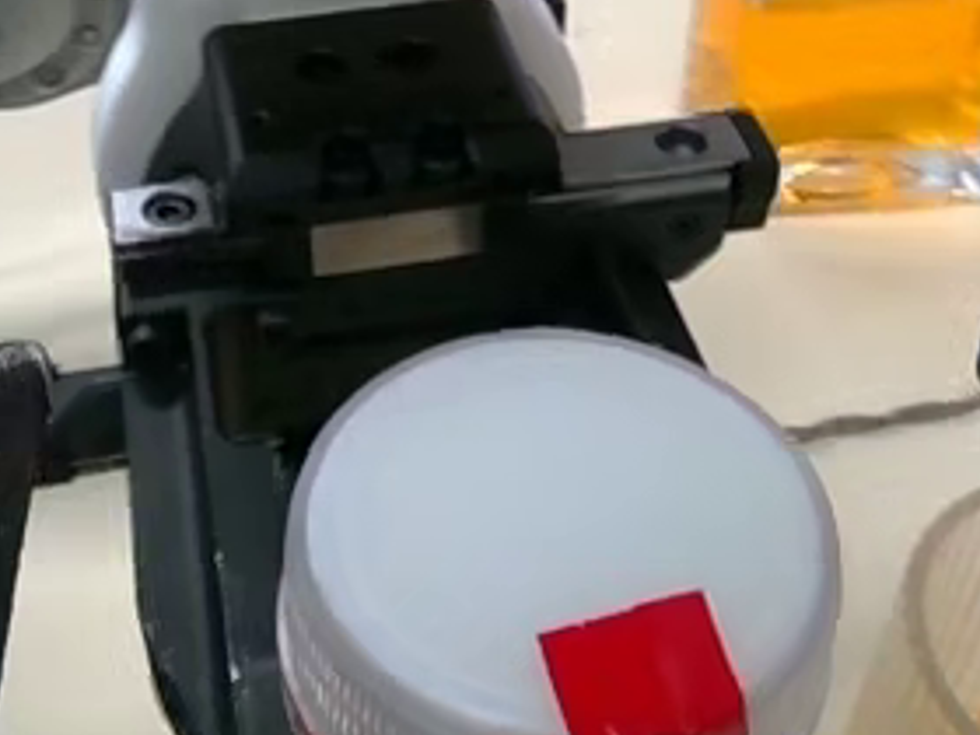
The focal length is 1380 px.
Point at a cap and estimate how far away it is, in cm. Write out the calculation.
Position in the image: (565, 579)
Edges: (284, 588), (829, 663)
Apparent span = √((829 − 284)² + (663 − 588)²) = 550 px
Physical span ≈ 3.5 cm
Distance = focal length × physical span ÷ apparent span = 1380 × 3.5 ÷ 550 = 8.8 cm
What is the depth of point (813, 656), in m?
0.086
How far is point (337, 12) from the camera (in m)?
0.154
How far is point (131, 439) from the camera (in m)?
0.149
